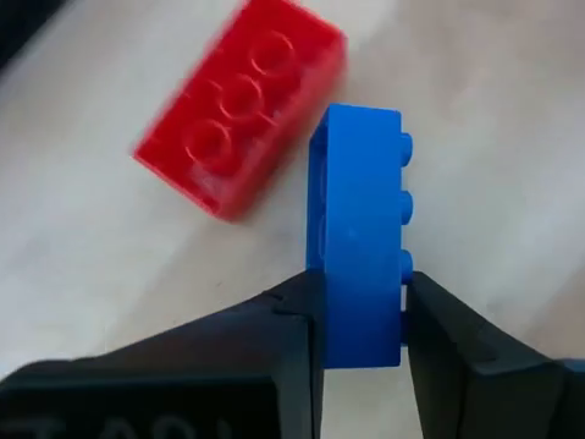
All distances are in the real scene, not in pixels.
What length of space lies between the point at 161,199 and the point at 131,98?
1.62 inches

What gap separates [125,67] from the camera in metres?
0.156

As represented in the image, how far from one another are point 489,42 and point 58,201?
6.61 inches

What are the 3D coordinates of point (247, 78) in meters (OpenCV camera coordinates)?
(-0.013, -0.042, 0.121)

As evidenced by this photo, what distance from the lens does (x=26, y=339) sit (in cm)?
14.9

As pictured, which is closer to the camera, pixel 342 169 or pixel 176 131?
pixel 342 169

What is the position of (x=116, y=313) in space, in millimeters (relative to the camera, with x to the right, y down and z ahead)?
(-62, 34, 146)

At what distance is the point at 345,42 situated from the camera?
0.123 metres

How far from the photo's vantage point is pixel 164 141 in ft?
0.412

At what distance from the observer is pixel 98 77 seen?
0.157m

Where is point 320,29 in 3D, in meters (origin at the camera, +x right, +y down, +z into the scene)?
(0.009, -0.058, 0.120)

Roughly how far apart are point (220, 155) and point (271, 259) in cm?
4.0

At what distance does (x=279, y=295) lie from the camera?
88 mm

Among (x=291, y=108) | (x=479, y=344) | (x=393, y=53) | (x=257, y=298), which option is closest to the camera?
(x=479, y=344)

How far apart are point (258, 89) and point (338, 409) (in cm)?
10.6

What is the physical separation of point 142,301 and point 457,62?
14.1 cm

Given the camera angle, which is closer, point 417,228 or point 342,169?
point 342,169

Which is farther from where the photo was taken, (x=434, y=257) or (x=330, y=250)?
(x=434, y=257)

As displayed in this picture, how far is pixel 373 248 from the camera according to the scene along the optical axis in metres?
0.098

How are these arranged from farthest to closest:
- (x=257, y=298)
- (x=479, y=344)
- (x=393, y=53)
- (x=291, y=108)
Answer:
(x=393, y=53) > (x=291, y=108) > (x=257, y=298) > (x=479, y=344)

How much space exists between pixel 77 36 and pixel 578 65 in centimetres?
18.6

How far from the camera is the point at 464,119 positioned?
0.440 ft

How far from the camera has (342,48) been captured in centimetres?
12.5
